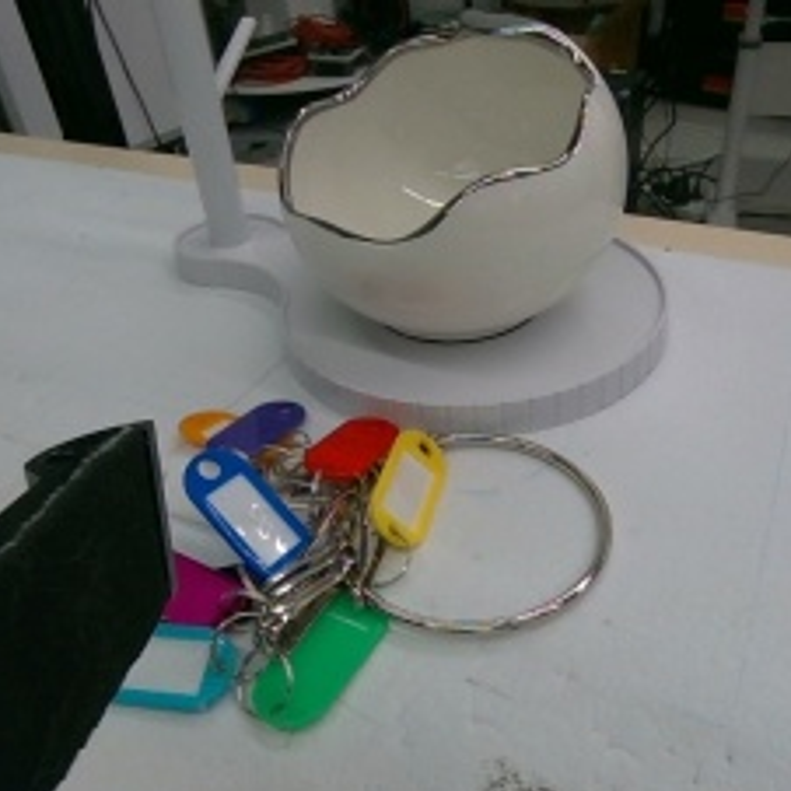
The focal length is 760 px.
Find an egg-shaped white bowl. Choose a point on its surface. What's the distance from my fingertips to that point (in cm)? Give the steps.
Where the fingertips would meet: at (507, 463), depth ~ 11.2 cm
Egg-shaped white bowl: at (439, 246), depth ~ 24.9 cm
Ahead = object depth - fingertip depth = 24.9 - 11.2 = 13.7 cm
Right of the fingertips ~ -1.1 cm
Down from the fingertips ~ -6.3 cm
Straight-line distance = sqrt(ahead**2 + right**2 + down**2) = sqrt(13.7**2 + (-1.1)**2 + (-6.3)**2) = 15.1 cm
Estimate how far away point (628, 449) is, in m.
0.27
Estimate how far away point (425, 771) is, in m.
0.18
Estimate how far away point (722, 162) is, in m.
1.72
